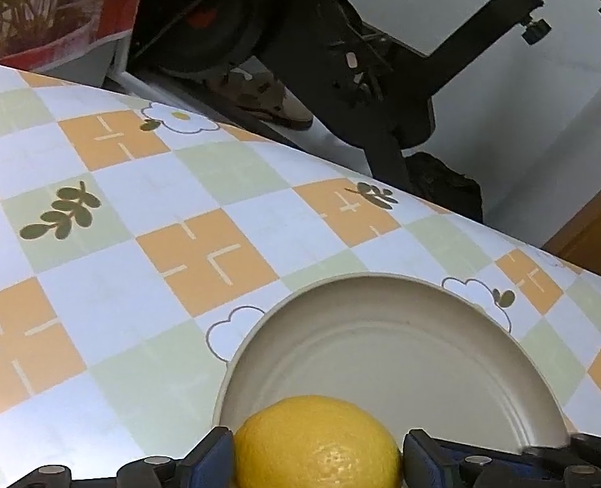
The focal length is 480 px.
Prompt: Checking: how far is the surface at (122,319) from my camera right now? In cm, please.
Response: 20.3 cm

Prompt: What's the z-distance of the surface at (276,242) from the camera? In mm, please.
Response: 266 mm

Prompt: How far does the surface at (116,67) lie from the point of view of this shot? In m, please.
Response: 0.984 m

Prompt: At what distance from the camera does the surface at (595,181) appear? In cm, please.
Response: 72.1 cm

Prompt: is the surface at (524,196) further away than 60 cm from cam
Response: yes

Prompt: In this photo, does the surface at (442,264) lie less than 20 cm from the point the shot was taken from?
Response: no

